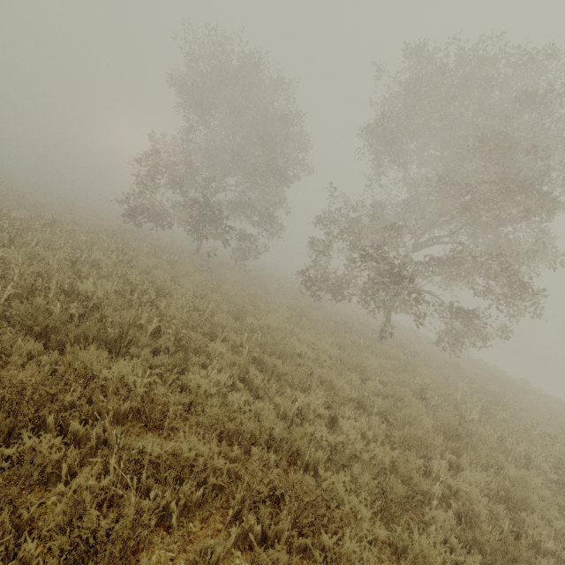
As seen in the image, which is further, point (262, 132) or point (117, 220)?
point (117, 220)

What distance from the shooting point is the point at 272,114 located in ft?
61.8

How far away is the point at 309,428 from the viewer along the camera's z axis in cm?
436

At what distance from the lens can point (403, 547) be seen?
325cm

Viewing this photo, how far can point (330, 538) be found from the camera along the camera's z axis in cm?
280

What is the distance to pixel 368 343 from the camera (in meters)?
11.6

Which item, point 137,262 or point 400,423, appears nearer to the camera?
point 400,423

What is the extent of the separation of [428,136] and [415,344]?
448 inches

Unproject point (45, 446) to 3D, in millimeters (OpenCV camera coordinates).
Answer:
(-2188, 1511, 2607)

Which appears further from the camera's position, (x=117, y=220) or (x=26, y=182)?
(x=26, y=182)

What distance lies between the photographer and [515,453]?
6211 mm

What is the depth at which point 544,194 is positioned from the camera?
338 inches

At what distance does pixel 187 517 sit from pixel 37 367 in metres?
2.56

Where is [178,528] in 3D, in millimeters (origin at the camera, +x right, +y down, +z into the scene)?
(-993, 2354, 2705)

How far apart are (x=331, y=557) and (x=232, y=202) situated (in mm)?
18268

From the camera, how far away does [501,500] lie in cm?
456

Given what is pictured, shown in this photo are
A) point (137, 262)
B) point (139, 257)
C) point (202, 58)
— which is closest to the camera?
point (137, 262)

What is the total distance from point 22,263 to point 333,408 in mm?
7352

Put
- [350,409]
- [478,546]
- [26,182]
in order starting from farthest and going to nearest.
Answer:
[26,182] > [350,409] > [478,546]

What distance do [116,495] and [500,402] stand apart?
484 inches

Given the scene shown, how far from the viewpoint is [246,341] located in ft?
22.5

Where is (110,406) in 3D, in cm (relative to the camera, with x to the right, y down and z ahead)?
(-211, 152, 347)
